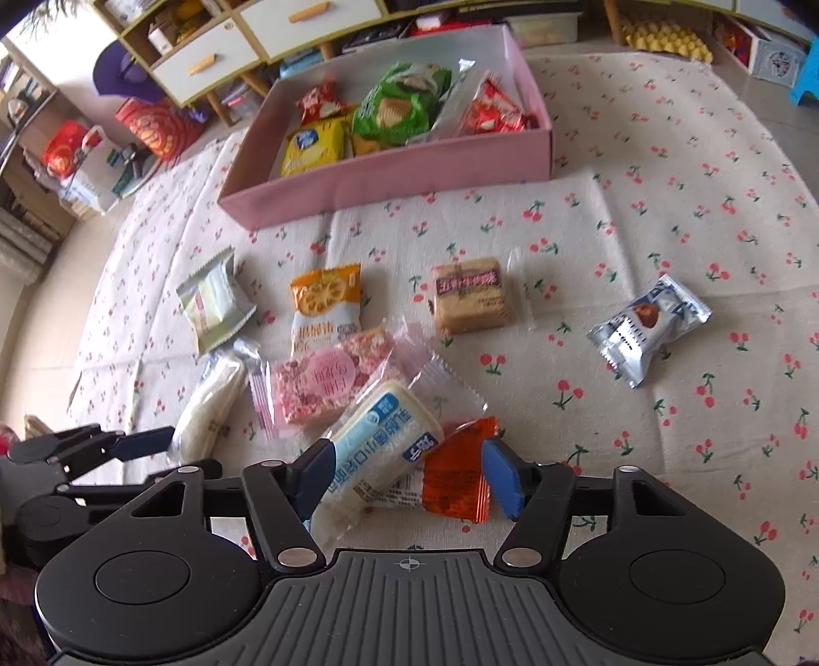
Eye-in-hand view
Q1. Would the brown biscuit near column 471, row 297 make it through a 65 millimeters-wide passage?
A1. Yes.

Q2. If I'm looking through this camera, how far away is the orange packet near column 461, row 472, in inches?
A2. 6.7 inches.

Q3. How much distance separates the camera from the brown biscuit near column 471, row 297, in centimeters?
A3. 19.4 centimeters.

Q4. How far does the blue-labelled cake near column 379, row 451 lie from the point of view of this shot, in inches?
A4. 6.7 inches.

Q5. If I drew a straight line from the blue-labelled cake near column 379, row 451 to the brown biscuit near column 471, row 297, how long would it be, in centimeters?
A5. 8.9 centimeters.

